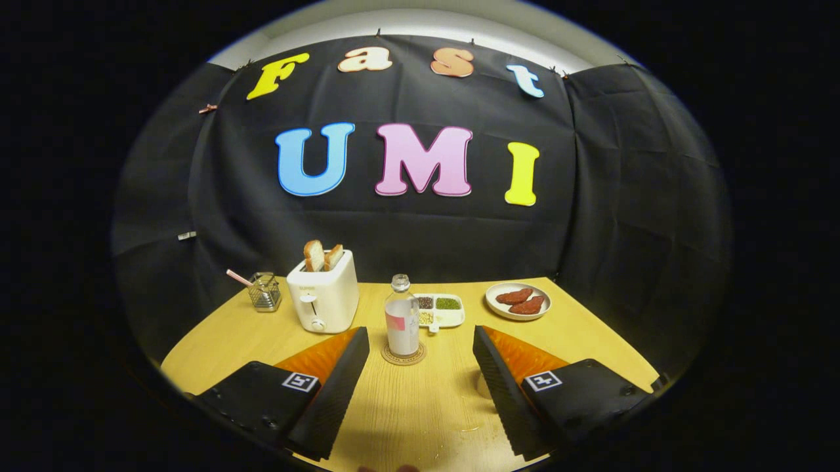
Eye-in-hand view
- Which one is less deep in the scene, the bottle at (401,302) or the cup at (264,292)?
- the bottle
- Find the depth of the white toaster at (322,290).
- 14.7 inches
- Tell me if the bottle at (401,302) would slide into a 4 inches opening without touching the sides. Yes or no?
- yes
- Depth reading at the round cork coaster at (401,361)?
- 13.8 inches
